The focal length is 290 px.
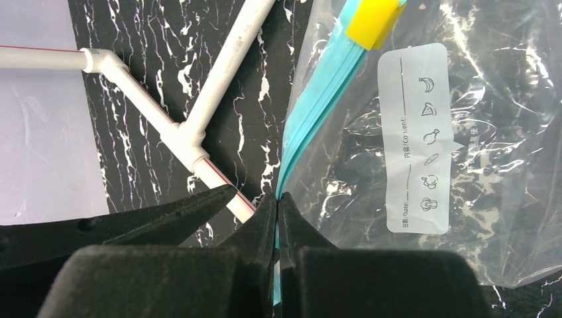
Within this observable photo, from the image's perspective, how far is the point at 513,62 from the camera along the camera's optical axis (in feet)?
0.686

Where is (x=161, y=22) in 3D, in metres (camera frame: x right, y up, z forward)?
(-0.160, 0.185, 0.379)

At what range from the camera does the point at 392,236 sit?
286 mm

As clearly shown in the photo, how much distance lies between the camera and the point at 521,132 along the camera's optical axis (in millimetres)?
218

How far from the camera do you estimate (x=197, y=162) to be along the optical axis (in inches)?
14.58

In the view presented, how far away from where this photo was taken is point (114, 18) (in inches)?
16.66

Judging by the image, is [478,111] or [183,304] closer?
[183,304]

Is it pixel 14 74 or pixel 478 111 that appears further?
pixel 14 74

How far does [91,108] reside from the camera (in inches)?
20.36

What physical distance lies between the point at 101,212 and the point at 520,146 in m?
0.678

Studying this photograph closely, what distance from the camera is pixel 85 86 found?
0.509 m

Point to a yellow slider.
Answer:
[374, 20]

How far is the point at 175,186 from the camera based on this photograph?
0.450 meters

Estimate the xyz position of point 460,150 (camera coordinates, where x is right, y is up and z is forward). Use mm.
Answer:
(152, 10, 242)

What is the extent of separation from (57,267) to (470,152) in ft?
0.942

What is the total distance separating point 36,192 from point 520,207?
0.678 metres

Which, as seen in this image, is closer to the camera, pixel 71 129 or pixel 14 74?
pixel 14 74

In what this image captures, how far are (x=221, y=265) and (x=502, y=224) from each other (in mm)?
287

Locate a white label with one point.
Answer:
[417, 139]
